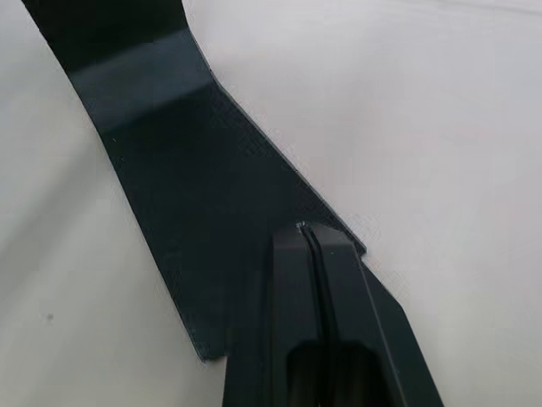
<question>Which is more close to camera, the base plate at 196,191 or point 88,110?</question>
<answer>Between the base plate at 196,191 and point 88,110, the one that comes first in depth is the base plate at 196,191.</answer>
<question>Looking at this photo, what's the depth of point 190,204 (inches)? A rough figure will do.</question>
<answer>Measured from the camera, point 190,204 is 4 inches away.</answer>
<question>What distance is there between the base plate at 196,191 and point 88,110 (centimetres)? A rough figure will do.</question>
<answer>Taking depth into account, the base plate at 196,191 and point 88,110 are 6 centimetres apart.</answer>
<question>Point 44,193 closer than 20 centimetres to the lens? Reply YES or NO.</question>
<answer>YES.</answer>
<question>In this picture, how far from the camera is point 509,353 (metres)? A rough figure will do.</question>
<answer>From the viewpoint of this photo, point 509,353 is 0.09 metres away.</answer>
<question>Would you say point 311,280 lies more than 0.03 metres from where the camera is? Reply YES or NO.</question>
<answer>YES.</answer>
